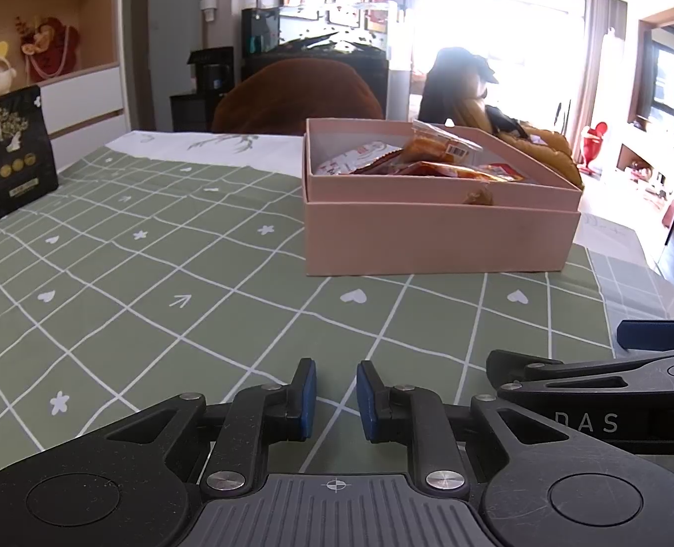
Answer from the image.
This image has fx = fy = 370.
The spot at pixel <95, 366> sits 6.5 inches from the camera.
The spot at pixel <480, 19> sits 134.7 inches from the camera.
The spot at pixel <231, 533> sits 1.8 inches from the camera.
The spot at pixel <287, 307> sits 8.4 inches from the camera.
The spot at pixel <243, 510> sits 2.0 inches from the camera.
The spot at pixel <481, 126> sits 68.1 inches from the camera.
